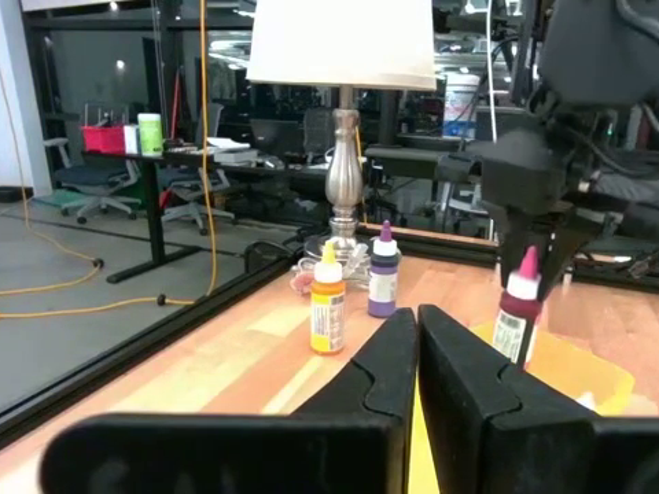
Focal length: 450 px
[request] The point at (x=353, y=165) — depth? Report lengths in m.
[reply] 0.67
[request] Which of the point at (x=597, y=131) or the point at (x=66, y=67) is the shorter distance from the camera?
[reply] point at (x=597, y=131)
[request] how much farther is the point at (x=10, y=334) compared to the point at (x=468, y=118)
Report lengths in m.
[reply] 0.63
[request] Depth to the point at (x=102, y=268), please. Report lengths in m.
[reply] 2.52
